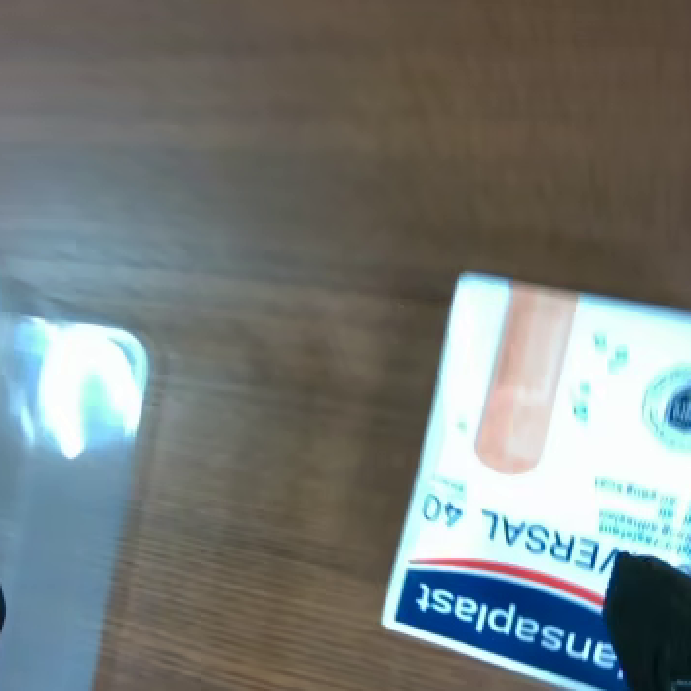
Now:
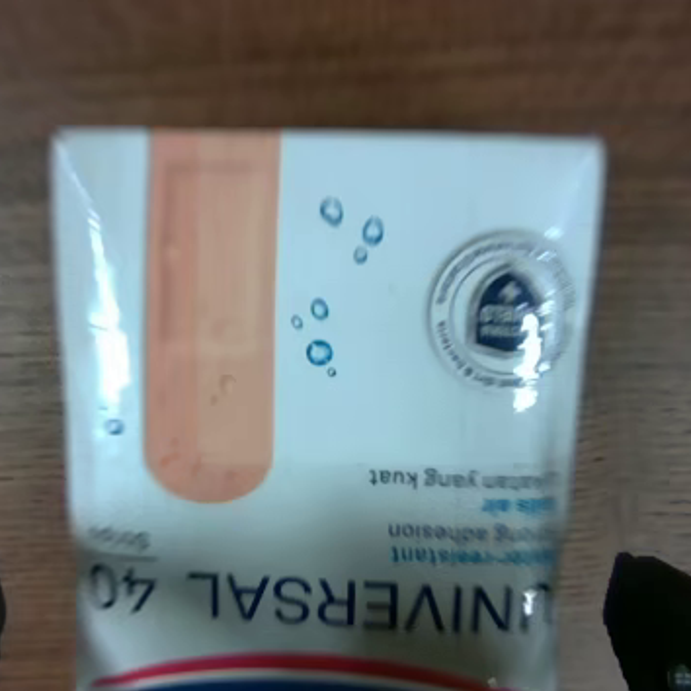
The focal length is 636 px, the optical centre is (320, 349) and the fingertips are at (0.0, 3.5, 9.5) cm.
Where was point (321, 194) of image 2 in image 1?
[595, 329]
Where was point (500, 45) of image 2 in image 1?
out of view
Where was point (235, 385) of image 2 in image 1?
[531, 417]
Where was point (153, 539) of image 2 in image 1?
[466, 487]
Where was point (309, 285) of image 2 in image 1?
[581, 375]
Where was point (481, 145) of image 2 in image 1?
[688, 318]
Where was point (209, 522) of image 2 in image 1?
[500, 484]
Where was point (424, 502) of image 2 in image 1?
[623, 501]
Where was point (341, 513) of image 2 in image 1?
[574, 496]
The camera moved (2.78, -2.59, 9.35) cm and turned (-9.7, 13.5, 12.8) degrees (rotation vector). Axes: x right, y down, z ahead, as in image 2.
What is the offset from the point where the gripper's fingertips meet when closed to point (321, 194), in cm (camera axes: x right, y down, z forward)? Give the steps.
In image 1: (595, 329)
Lens distortion: small
Without the rotation = (595, 329) rotated by (9.7, -13.5, -12.8) degrees = (414, 183)
Disparity in x = 414 - 321 = 93 px
Pixels from centre = 414 - 320 = 94 px
Depth = (focal length * move right - pixels from centre * move ahead) / disparity = (636 * 2.78 - 94 * 9.35) / 93 = (1768.08 - 878.9) / 93 = 889.18 / 93 = 9.6 cm
Right of the camera = (x - centre x) * depth / focal length = (321 - 320) * 9.6 / 636 = 0.0 cm
Down from the camera = (y - centre y) * depth / focal length = (194 - 349) * 9.6 / 636 = -2.3 cm
Offset = (right, down, depth) - fingertips = (0.0, -2.3, 9.6) - (0.0, 3.5, 9.5) = (0.0, -5.8, 0.1) cm
Between the fingers? no
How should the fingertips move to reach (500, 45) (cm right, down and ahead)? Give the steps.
In image 1: out of view, so can't triangulate
Depth ~ 12.8 cm
Right of the camera = (x - centre x) * depth / focal length = (500 - 320) * 12.8 / 636 = 3.6 cm
Down from the camera = (y - centre y) * depth / focal length = (45 - 349) * 12.8 / 636 = -6.1 cm
Offset = (right, down, depth) - fingertips = (3.6, -6.1, 12.8) - (0.0, 3.5, 9.5) = (3.6, -9.6, 3.3) cm
Between the fingers? no
